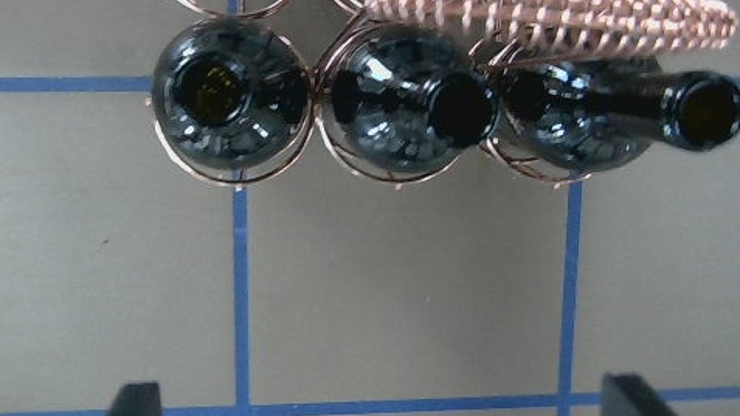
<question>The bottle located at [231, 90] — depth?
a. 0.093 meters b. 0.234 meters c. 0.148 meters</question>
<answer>b</answer>
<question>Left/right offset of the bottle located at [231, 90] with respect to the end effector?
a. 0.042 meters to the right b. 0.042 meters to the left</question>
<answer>b</answer>
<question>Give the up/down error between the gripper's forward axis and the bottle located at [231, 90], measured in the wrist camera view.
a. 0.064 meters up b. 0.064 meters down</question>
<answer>a</answer>
